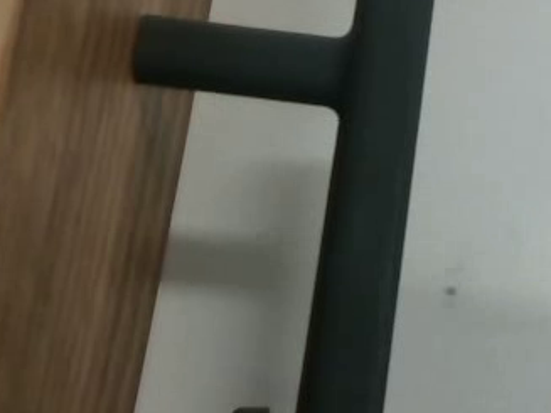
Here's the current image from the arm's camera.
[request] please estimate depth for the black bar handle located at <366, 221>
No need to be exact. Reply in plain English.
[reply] In camera coordinates, the black bar handle located at <366, 221> has a depth of 7 inches.
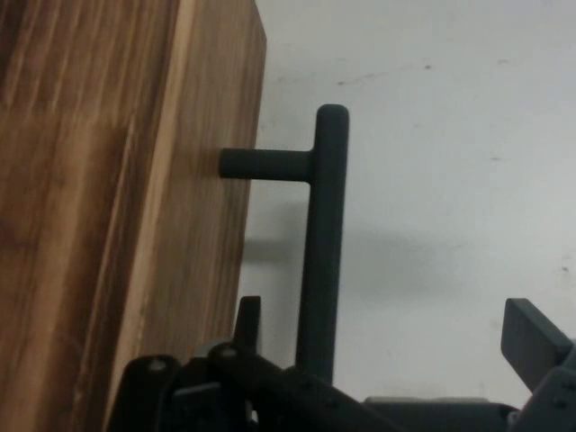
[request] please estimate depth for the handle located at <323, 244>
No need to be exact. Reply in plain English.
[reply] In camera coordinates, the handle located at <323, 244> has a depth of 9 inches.
